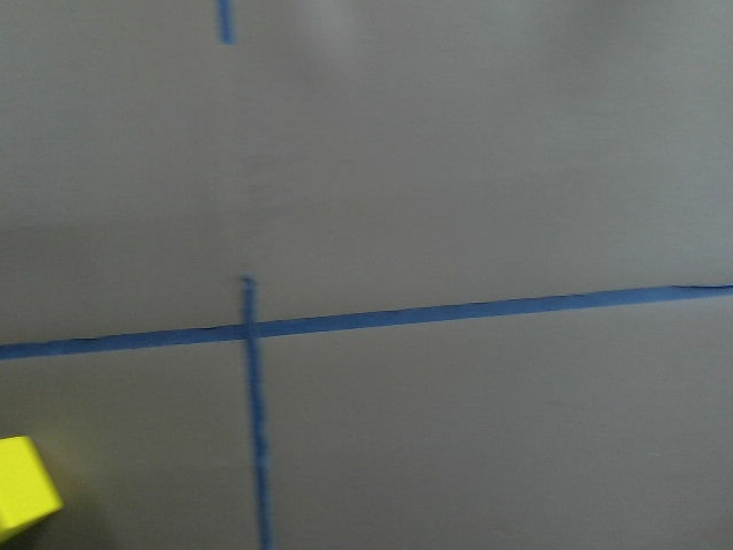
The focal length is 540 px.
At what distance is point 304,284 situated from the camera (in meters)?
0.353

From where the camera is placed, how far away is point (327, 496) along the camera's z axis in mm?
328

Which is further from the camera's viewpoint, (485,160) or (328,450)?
(485,160)

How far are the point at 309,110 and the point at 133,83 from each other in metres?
0.125

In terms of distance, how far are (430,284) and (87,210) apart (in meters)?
0.235

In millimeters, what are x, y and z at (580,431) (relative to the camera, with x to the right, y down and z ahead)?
(135, 98, 336)

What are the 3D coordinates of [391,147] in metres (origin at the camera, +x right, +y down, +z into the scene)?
(0.017, -0.088, 0.370)

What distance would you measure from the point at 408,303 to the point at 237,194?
0.136m

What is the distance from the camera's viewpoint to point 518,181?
1.202 ft

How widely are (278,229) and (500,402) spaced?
0.183 meters

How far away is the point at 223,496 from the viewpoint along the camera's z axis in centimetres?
32.8

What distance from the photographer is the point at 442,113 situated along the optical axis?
375 millimetres

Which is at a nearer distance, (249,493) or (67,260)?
(249,493)

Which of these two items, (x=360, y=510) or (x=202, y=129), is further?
(x=202, y=129)

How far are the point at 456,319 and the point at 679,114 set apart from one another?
217 millimetres

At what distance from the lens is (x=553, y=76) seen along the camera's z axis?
1.249 ft

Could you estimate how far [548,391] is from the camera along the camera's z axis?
341 millimetres

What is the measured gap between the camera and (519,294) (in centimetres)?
35.2

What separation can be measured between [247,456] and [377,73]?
271 mm

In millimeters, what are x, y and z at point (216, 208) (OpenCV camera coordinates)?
(-101, -45, 362)

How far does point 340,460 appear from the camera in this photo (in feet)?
1.090
